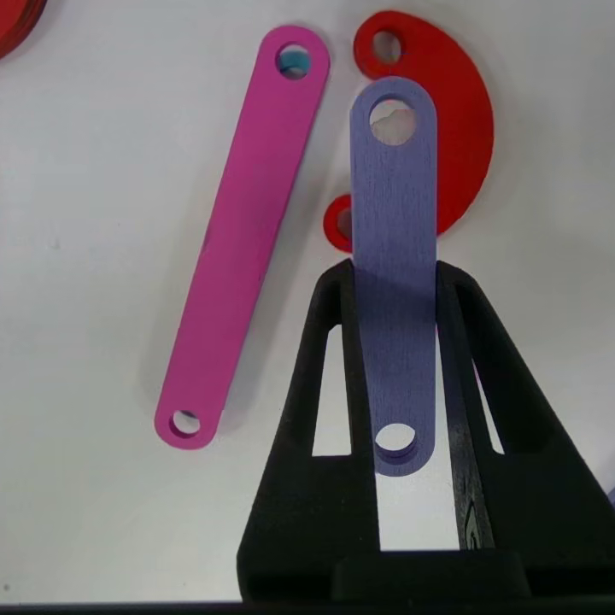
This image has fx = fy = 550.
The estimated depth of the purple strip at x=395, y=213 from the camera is 117 mm.
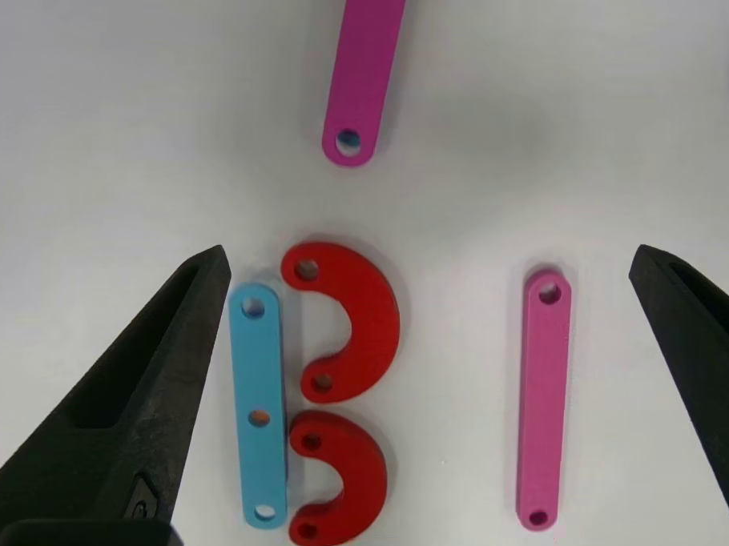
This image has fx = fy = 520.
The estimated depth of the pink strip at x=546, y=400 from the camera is 223 mm.
